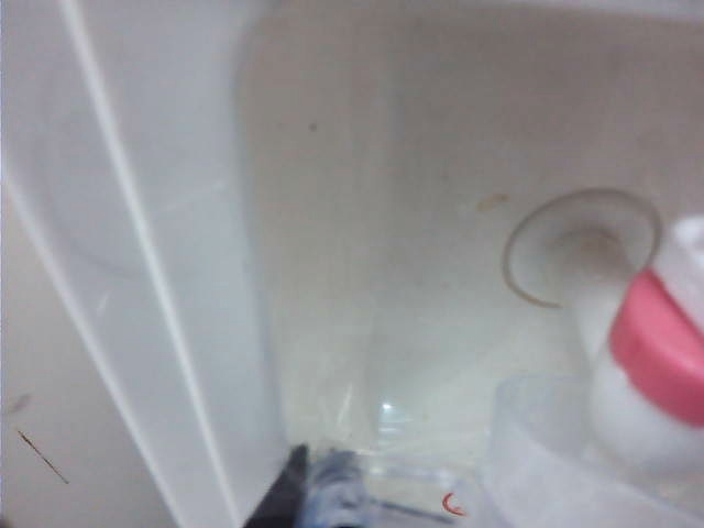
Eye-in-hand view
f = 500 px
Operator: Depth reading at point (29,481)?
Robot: 21.0 centimeters.
